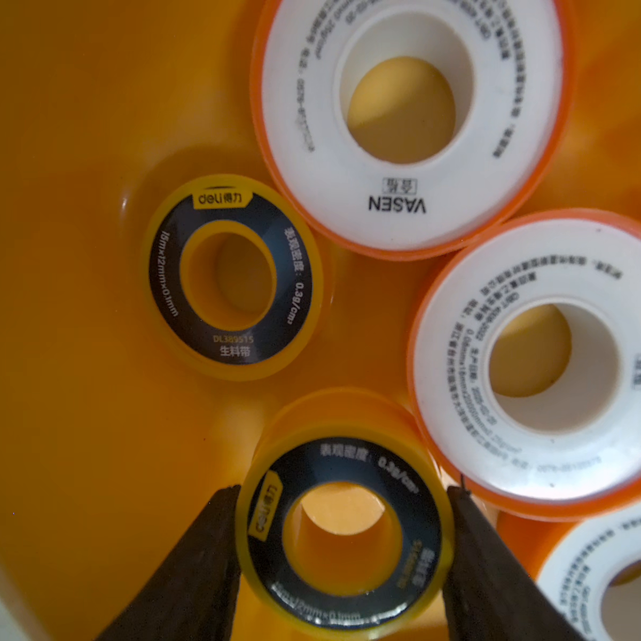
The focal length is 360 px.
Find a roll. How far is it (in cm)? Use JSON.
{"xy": [563, 452], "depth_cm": 8.8}
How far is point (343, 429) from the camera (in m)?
0.08
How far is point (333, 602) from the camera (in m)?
0.08
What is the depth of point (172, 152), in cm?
10.3
